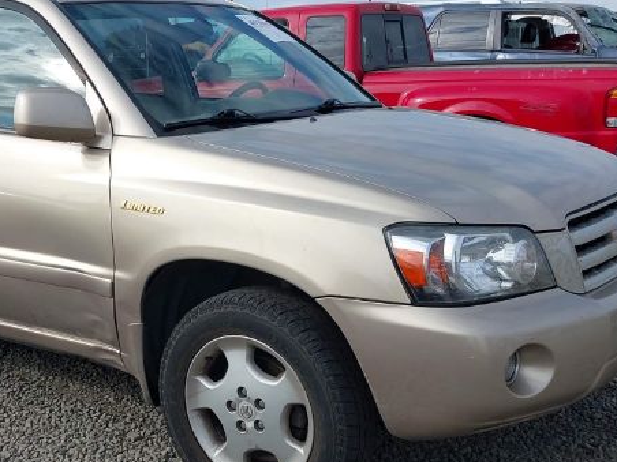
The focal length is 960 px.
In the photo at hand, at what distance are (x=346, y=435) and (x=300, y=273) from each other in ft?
1.70

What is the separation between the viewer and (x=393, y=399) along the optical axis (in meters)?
2.90

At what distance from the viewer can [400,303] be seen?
2836 millimetres

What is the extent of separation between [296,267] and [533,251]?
2.34ft

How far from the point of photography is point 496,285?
9.53ft

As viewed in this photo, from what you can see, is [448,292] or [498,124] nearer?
[448,292]

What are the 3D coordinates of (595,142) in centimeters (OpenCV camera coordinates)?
(212, -65, 742)

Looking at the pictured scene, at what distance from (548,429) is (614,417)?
31 centimetres

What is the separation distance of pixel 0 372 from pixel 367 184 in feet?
7.86

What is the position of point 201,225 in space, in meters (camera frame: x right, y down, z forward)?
(-0.35, -0.02, 3.12)

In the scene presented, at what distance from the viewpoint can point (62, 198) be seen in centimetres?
346

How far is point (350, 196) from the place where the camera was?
2.96 metres

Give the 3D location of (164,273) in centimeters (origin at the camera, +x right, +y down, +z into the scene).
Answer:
(-50, 15, 331)

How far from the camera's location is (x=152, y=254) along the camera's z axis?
3.24 metres

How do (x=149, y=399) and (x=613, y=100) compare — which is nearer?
(x=149, y=399)

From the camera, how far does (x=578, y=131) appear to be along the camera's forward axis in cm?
748

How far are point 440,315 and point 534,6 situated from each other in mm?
9192

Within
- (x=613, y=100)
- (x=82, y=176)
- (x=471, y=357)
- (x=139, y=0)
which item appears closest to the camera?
(x=471, y=357)

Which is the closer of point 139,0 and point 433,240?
point 433,240

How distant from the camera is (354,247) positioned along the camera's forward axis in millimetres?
2881

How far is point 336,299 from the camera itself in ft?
9.51

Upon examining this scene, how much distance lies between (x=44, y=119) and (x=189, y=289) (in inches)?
31.2

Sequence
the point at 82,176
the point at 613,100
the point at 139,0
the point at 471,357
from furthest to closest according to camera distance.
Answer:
the point at 613,100, the point at 139,0, the point at 82,176, the point at 471,357
